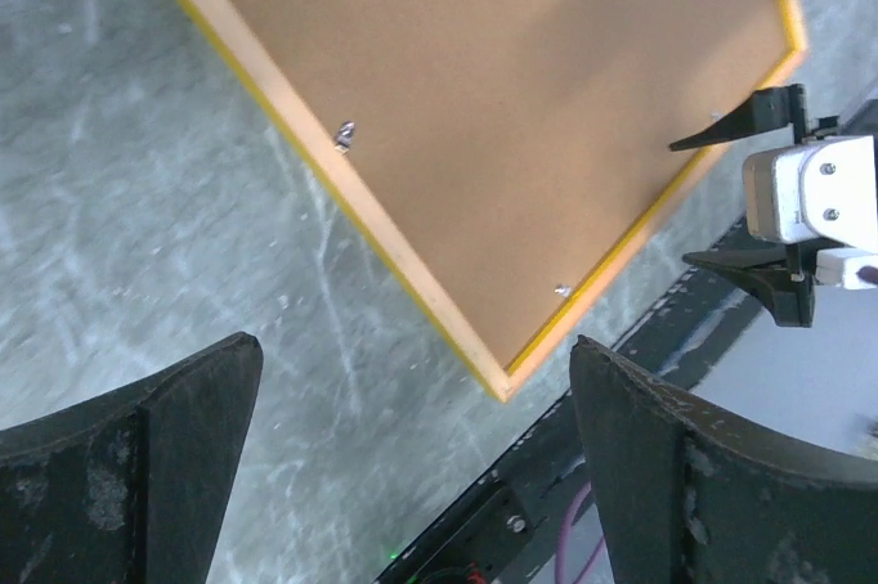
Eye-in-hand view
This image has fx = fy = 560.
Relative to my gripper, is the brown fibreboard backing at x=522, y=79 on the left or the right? Right
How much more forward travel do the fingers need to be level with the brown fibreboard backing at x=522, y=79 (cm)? 25.7 cm
